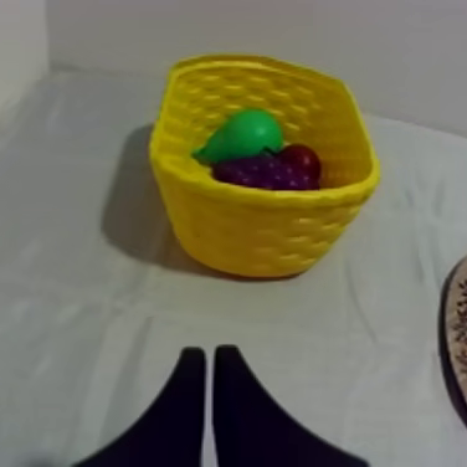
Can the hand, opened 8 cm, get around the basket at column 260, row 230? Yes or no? No.
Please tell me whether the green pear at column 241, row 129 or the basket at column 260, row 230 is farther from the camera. green pear
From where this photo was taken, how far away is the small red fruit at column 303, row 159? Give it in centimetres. 47.2
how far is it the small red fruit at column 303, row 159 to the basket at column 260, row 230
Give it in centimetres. 14.4
